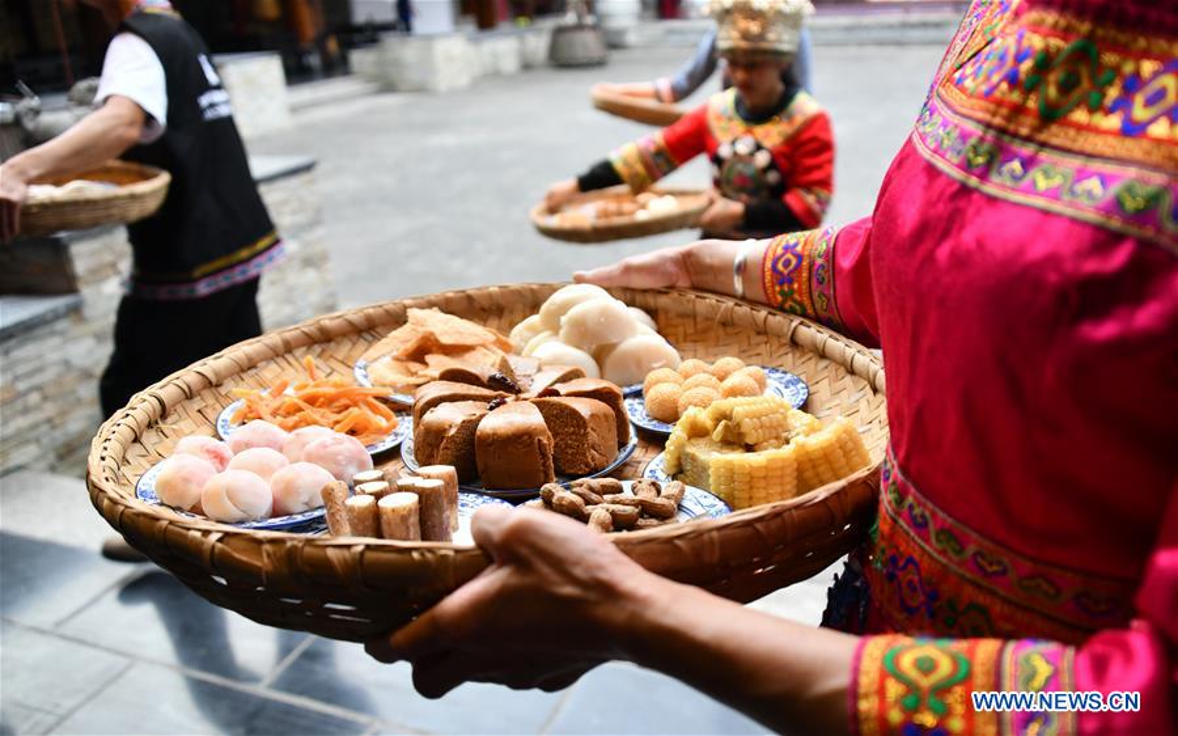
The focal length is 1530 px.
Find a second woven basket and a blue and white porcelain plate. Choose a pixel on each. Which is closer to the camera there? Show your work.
Second woven basket: at (433, 572), depth: about 96.8 cm
Blue and white porcelain plate: at (521, 493), depth: about 118.8 cm
Depths: 96.8 < 118.8
Closer: second woven basket
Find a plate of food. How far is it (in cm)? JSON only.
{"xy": [255, 476], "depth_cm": 117.9}
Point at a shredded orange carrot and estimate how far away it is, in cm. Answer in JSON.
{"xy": [320, 406], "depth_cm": 134.6}
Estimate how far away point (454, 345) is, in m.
1.41
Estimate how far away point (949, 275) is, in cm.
87.8
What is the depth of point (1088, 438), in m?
0.83
